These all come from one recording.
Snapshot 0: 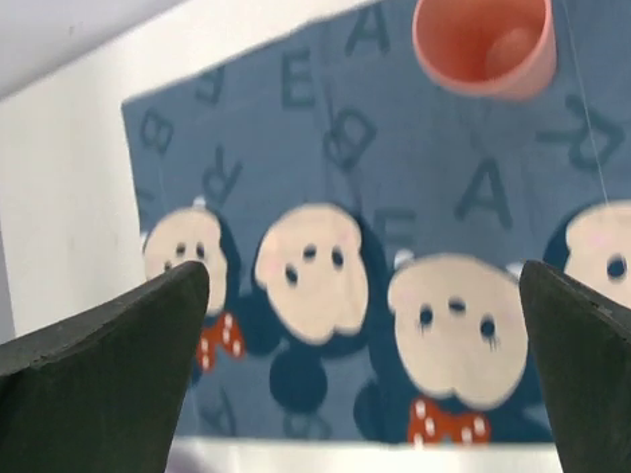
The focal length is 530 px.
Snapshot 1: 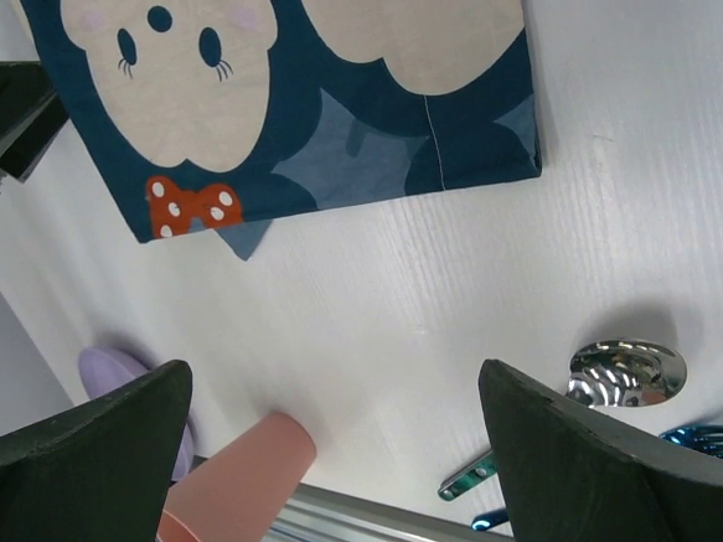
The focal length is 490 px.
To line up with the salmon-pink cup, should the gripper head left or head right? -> left
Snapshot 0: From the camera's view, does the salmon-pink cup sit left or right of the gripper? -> right
